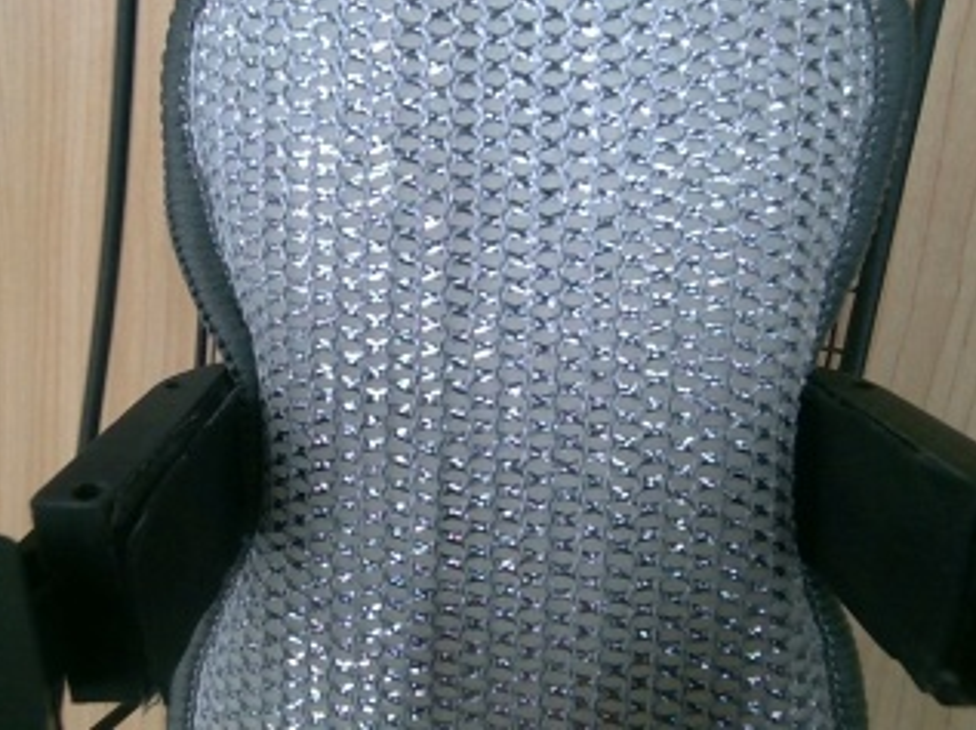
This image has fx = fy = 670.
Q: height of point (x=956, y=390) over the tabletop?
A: about 0.0 cm
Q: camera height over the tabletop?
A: about 21.8 cm
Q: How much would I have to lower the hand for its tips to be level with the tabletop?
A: about 11.1 cm
